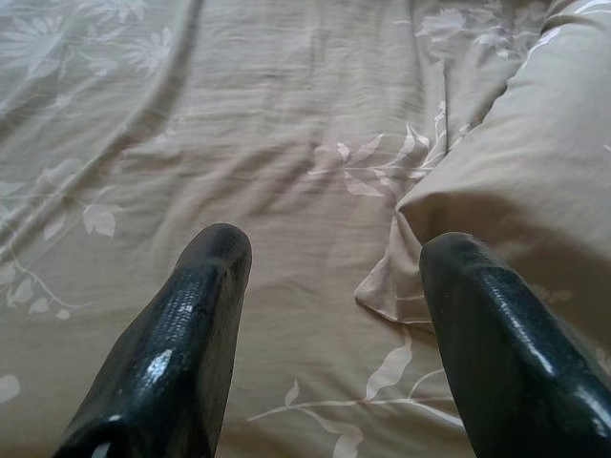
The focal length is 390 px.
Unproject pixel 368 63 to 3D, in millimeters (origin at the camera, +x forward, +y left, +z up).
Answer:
(444, -69, 191)

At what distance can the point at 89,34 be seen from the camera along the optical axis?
0.426 meters

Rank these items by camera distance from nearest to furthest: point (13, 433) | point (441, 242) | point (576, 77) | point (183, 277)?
point (183, 277), point (441, 242), point (13, 433), point (576, 77)

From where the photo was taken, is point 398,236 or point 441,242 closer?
point 441,242

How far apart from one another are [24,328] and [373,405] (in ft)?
0.957

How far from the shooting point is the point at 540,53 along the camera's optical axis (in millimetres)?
374

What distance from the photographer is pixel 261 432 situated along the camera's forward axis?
302mm

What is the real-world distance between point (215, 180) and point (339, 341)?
0.618ft

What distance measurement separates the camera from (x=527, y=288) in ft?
0.231

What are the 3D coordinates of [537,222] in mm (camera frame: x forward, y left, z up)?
(276, -166, 4)

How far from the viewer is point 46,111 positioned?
0.384m

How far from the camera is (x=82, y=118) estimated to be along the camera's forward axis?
38.4 cm

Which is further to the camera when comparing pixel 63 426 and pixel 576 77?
pixel 576 77

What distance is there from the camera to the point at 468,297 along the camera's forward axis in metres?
0.076

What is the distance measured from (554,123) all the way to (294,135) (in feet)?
0.757

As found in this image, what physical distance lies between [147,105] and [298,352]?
29.1 centimetres

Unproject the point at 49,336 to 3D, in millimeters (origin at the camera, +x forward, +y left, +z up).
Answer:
(309, 211, -89)

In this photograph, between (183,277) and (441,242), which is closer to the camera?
(183,277)

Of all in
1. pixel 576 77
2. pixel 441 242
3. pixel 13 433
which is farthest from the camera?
pixel 576 77

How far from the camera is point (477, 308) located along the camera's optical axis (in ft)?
0.235

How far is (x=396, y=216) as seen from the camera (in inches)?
13.08

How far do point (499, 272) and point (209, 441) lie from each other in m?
0.063

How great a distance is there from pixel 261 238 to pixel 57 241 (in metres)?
0.179
